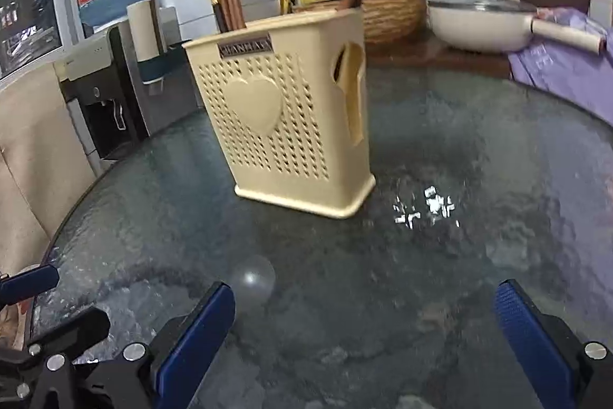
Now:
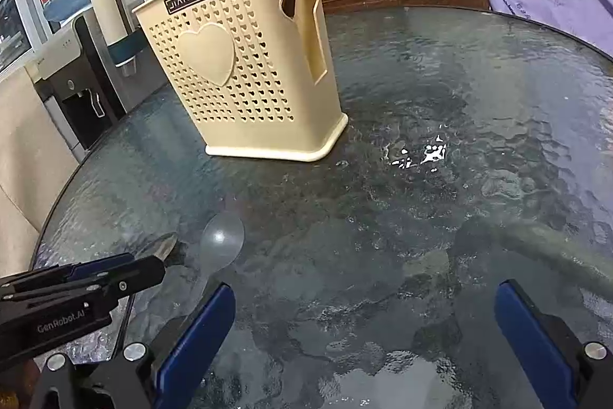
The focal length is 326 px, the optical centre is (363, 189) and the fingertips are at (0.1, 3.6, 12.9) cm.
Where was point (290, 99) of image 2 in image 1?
[327, 159]
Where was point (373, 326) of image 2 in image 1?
[386, 373]
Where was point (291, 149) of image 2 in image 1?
[321, 204]
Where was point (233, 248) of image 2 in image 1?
[263, 291]
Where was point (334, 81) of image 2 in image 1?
[368, 145]
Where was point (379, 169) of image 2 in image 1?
[402, 232]
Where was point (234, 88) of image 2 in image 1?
[275, 140]
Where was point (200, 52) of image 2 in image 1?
[247, 101]
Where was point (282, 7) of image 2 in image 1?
[333, 74]
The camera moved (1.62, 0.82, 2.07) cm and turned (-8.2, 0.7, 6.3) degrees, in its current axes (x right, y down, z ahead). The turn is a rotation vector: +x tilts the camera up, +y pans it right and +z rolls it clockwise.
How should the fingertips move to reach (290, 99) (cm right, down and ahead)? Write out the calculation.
Same point in image 1: (327, 159)
Lens distortion: too large to triangulate
Depth ≈ 20.9 cm
Right of the camera ≈ -4.9 cm
Down from the camera ≈ -6.0 cm
From the fingertips = (right, down, depth) - fingertips = (-4.9, -6.0, 20.9) - (0.1, 3.6, 12.9) = (-5.0, -9.6, 8.0) cm
Between the fingers? no
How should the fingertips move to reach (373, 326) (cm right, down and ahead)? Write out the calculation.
Same point in image 1: (386, 373)
Lens distortion: too large to triangulate
Depth ≈ 14.7 cm
Right of the camera ≈ 0.5 cm
Down from the camera ≈ 6.6 cm
From the fingertips = (right, down, depth) - fingertips = (0.5, 6.6, 14.7) - (0.1, 3.6, 12.9) = (0.4, 3.0, 1.8) cm
Between the fingers? no
